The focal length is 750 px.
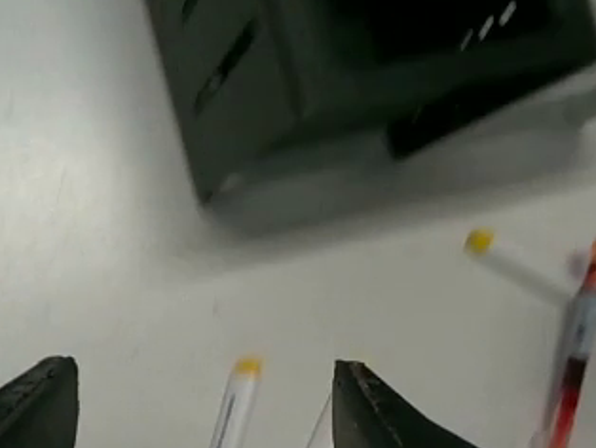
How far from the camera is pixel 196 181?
32.1 centimetres

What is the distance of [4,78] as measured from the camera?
1.007ft

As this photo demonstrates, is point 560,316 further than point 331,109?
Yes

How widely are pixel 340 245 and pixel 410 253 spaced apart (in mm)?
36

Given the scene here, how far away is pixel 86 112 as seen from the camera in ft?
1.039

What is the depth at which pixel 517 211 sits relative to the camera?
0.386 m

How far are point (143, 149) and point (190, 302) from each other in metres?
0.070

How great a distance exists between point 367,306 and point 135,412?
4.59 inches

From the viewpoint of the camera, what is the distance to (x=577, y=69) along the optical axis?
0.830ft

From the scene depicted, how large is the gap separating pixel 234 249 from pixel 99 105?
0.279 feet

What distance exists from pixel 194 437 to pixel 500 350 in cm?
15.7

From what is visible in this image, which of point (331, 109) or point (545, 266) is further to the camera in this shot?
point (545, 266)

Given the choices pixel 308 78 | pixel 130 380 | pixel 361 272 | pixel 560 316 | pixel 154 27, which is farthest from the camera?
pixel 560 316

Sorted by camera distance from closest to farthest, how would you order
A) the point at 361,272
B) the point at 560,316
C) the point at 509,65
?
the point at 509,65
the point at 361,272
the point at 560,316

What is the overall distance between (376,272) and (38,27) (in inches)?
7.27

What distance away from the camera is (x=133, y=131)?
323mm

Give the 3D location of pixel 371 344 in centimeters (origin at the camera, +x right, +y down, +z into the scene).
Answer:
(3.3, 5.6, 34.5)

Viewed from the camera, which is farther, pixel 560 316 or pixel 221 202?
pixel 560 316

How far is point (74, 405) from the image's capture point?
14.3cm

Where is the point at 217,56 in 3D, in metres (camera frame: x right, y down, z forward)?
(-0.028, -0.057, 0.260)

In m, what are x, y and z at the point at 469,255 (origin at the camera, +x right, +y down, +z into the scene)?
(0.083, 0.016, 0.372)

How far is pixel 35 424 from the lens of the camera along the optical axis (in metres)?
0.112

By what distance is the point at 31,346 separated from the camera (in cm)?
29.2
